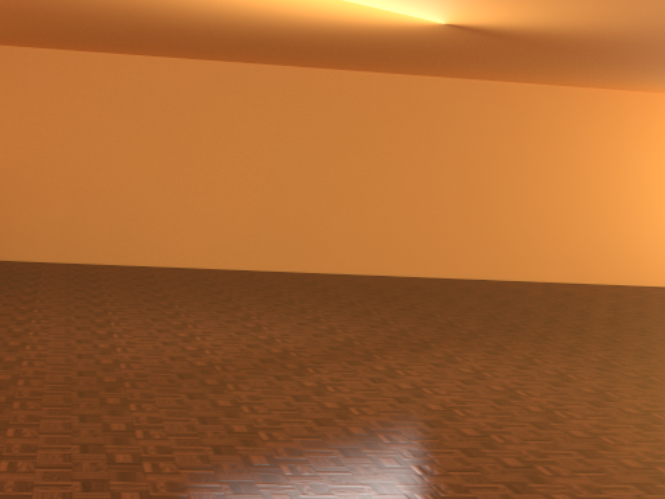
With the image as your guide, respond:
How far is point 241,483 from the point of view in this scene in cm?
347

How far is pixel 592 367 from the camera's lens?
235 inches

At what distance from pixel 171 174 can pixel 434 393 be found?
5.14 m

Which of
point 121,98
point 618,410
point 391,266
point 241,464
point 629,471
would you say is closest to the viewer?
point 241,464

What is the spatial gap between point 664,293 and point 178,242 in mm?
4077

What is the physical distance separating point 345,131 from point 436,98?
0.84 m

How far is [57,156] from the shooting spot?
9.51 m

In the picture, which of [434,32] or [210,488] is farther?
[434,32]

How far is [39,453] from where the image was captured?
3650 millimetres

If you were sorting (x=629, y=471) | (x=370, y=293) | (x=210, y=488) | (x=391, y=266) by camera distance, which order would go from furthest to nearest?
(x=391, y=266)
(x=370, y=293)
(x=629, y=471)
(x=210, y=488)

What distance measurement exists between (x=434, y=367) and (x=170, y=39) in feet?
11.5

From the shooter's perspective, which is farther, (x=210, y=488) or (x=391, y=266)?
(x=391, y=266)

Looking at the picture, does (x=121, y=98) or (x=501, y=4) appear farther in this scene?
(x=121, y=98)

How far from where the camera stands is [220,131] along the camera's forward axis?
978 centimetres

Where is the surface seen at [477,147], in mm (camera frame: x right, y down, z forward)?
(1239, -879, 10271)

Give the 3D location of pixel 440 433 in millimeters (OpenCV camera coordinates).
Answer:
(385, 657, 4288)

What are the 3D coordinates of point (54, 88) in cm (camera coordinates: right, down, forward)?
(-223, -129, 947)

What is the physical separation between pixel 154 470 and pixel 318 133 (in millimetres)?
6623

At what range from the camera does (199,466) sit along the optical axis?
143 inches

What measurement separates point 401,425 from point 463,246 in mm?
6043

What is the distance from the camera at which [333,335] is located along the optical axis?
21.4 ft

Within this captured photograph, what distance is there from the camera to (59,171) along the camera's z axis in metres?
9.53

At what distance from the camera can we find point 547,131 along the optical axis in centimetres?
1040
